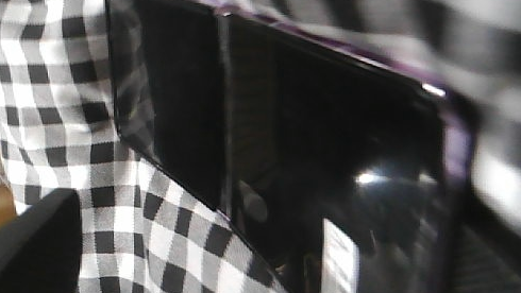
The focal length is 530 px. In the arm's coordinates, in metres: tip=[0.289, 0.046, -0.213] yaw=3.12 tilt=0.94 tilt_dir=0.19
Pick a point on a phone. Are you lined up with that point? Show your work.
Phone: pixel (335, 165)
Spot straight below the gripper: (313, 192)
Error right in the image ≈ 0.005 m
Error up in the image ≈ 0.011 m
Image right, in the arm's axes = (cos(yaw), sin(yaw)) = (cos(3.12), sin(3.12)) = (-1.000, 0.022)
Image up, in the arm's axes = (-sin(yaw), cos(yaw)) = (-0.022, -1.000)
Move = error right × image right + error up × image up = 0.005 × (-1.000, 0.022) + 0.011 × (-0.022, -1.000) = (-0.005, -0.011) m
Target = tip + move = (0.289, 0.046) + (-0.005, -0.011) = (0.284, 0.035) m
Length of the move = √((-0.005)² + (-0.011)²) = 0.012 m
Lined up (within 0.02 m)? 0.012 < 0.02, so yes
